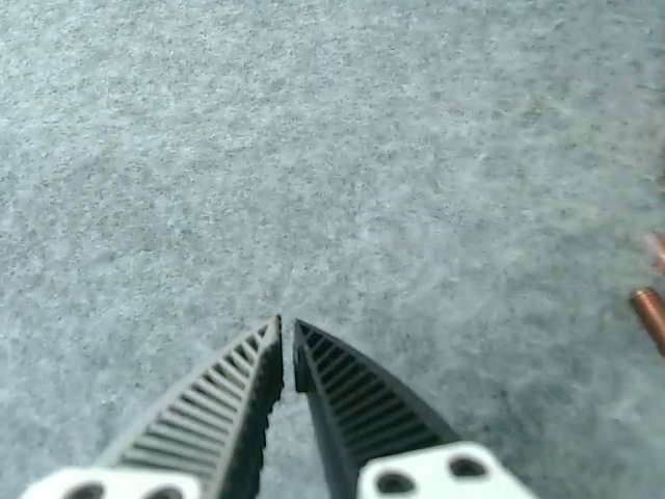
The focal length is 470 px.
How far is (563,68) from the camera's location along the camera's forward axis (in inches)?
7.48

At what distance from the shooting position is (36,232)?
0.632ft

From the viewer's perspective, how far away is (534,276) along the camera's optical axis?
161 mm

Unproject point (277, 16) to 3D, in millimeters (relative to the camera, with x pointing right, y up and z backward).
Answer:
(-25, 112, -221)

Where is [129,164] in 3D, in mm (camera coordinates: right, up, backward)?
(-86, 38, -200)

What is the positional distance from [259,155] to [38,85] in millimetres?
121

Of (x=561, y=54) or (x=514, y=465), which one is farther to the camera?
(x=561, y=54)

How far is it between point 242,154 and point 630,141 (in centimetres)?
14.9

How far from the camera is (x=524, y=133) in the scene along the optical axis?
18.1 cm

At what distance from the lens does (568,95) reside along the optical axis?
0.185m

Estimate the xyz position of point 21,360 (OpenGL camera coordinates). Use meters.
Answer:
(-0.114, -0.039, -0.173)

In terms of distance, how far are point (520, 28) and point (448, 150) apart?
67mm

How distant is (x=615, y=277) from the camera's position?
0.516 feet

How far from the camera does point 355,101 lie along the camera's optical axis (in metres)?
0.197

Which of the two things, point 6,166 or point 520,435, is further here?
point 6,166

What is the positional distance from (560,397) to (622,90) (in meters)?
0.122

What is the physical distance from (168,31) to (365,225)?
14.2cm

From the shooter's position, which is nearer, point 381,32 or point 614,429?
point 614,429

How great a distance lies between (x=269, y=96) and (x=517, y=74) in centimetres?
10.4

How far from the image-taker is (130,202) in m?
0.193

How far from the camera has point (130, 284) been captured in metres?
0.180
